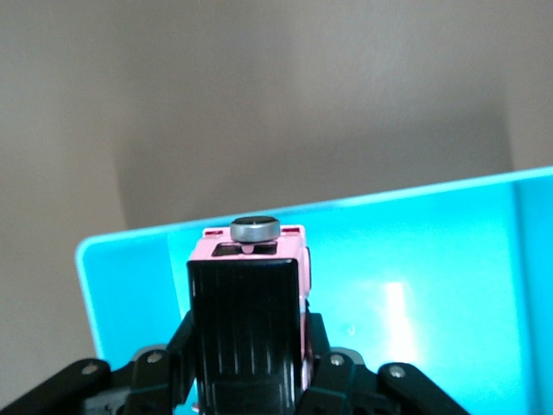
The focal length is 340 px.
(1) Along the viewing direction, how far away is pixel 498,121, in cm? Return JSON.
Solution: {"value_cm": 26}
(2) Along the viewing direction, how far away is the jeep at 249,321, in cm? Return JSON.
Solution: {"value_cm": 12}
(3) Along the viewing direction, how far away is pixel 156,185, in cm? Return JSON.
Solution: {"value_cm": 30}
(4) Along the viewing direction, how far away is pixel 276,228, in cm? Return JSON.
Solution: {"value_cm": 14}
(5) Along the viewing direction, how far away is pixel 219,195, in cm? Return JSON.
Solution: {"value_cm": 29}
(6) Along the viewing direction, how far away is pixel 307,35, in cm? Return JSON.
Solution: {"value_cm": 27}
